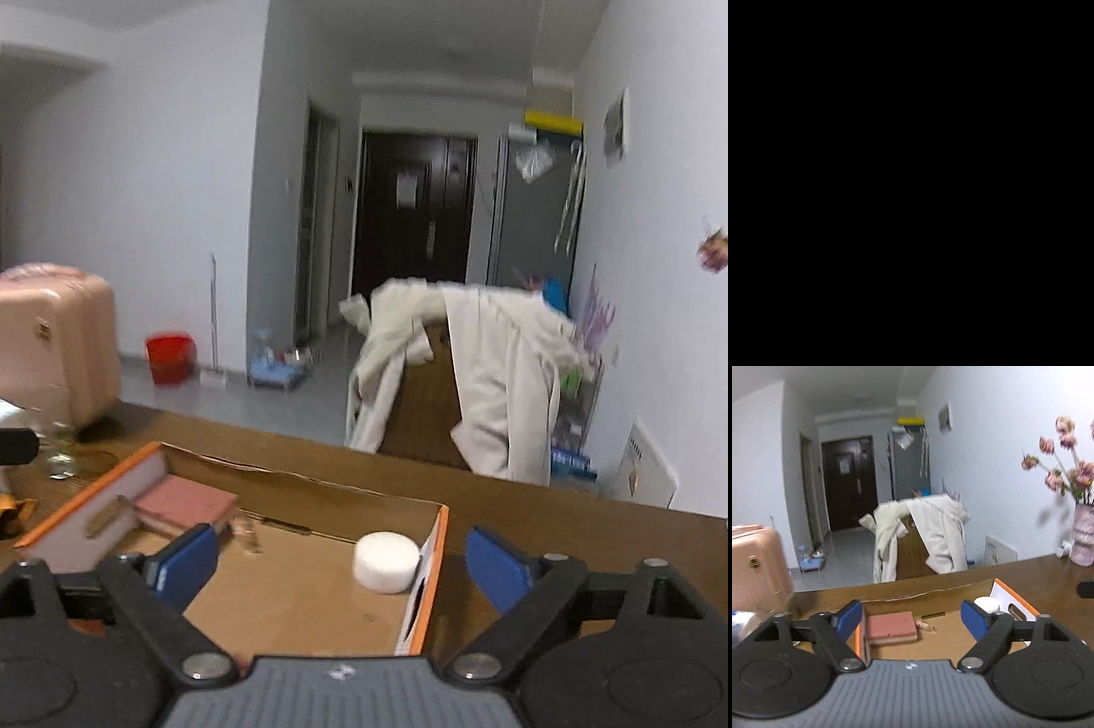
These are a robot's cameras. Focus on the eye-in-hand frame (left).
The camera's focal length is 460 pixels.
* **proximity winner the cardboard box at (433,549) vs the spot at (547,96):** the cardboard box at (433,549)
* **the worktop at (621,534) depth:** 19.1 inches
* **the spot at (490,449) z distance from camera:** 40.5 inches
